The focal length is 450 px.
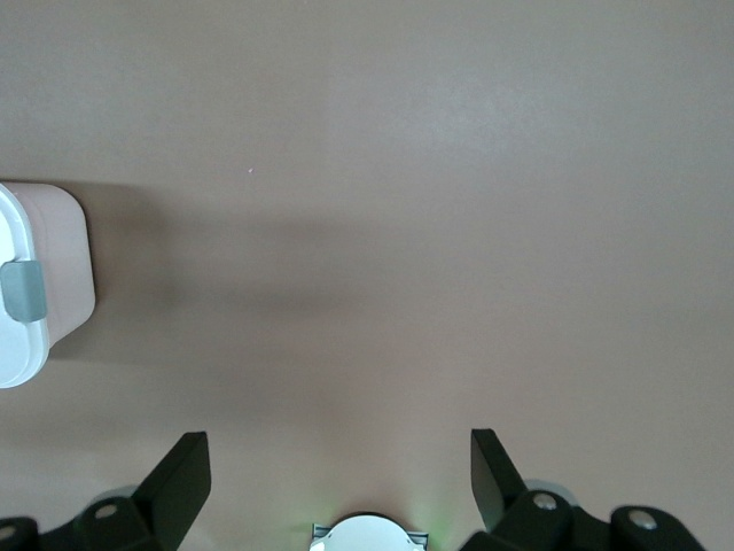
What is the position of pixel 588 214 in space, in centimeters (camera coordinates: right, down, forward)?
(28.2, -8.1, 56.8)

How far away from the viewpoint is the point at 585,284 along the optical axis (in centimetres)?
59.2

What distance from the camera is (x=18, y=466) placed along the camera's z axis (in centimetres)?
70.6

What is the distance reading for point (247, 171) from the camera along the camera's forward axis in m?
0.570

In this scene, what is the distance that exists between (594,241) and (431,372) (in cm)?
28.1

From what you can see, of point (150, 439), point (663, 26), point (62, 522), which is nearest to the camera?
point (663, 26)

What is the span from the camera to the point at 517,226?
57.5 cm

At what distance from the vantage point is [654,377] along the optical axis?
2.045ft

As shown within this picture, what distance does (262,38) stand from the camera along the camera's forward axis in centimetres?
52.8

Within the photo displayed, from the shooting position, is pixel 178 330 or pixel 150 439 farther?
pixel 150 439

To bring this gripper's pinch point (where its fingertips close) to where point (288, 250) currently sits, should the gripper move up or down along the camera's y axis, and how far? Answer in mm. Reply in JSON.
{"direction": "up", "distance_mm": 95}

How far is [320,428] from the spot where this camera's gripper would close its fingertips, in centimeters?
53.3

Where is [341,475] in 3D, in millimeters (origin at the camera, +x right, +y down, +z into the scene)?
(-44, 308, 687)

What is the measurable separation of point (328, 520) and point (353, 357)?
291 millimetres

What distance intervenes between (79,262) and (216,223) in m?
0.179

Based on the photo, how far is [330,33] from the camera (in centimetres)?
52.3

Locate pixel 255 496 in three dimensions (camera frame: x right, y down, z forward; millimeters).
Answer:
(-183, 349, 703)

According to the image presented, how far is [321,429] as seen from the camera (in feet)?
2.185

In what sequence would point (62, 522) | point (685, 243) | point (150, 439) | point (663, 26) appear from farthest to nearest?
1. point (62, 522)
2. point (150, 439)
3. point (685, 243)
4. point (663, 26)

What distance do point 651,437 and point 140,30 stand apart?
0.884 meters

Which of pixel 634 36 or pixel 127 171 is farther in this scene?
pixel 127 171

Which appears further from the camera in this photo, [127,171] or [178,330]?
[178,330]

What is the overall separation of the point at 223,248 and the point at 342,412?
0.959 ft

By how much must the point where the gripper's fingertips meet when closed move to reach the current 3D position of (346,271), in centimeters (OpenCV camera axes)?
(-2.0, -6.8, 43.6)

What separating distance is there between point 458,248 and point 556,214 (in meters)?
0.133

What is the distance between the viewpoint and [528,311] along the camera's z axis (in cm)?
60.5

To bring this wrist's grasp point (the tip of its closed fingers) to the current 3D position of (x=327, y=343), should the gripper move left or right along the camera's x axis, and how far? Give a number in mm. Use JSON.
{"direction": "left", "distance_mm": 49}
